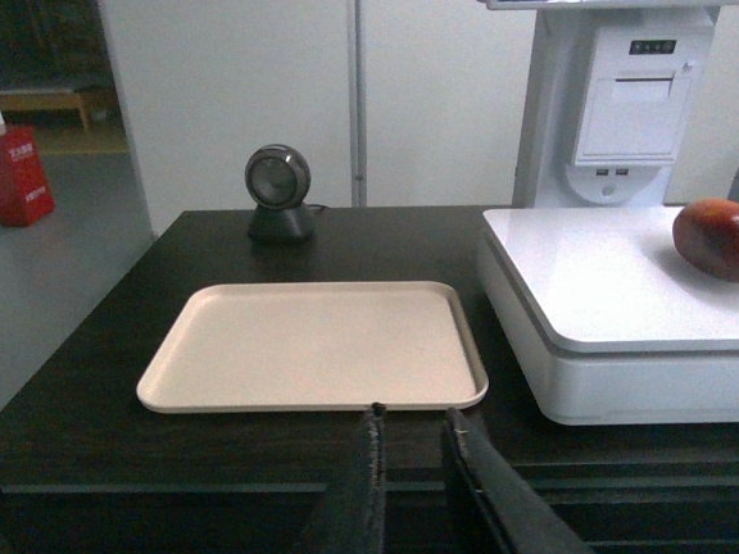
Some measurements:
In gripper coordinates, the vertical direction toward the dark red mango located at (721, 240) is down.
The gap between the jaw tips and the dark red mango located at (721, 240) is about 41.2 cm.
